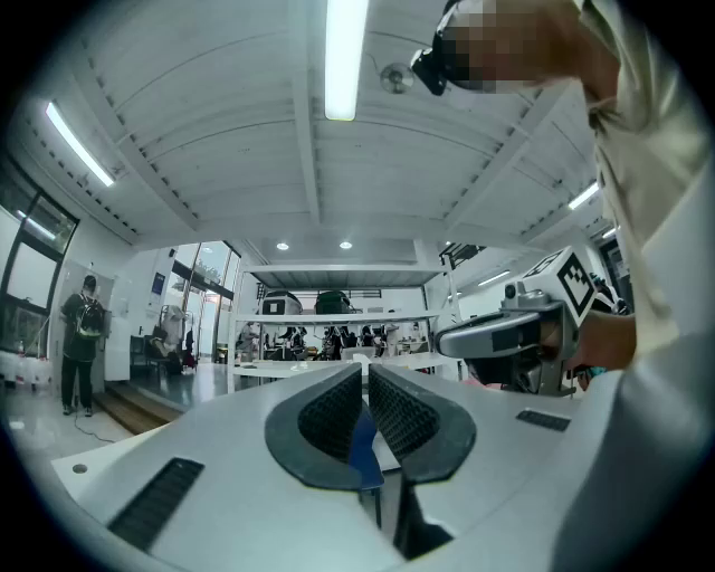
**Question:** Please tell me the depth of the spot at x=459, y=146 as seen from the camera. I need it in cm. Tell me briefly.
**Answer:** About 132 cm.

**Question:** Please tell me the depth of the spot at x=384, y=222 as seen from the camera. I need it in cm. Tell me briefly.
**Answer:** About 239 cm.

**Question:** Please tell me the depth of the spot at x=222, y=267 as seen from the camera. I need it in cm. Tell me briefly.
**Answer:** About 534 cm.

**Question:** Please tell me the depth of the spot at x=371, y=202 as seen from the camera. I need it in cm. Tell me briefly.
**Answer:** About 215 cm.

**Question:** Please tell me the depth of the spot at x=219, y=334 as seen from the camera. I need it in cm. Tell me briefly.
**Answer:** About 488 cm.

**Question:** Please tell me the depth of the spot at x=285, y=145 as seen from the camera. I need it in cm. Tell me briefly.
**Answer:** About 128 cm.

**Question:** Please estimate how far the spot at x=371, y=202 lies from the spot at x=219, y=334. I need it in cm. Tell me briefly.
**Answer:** About 662 cm.

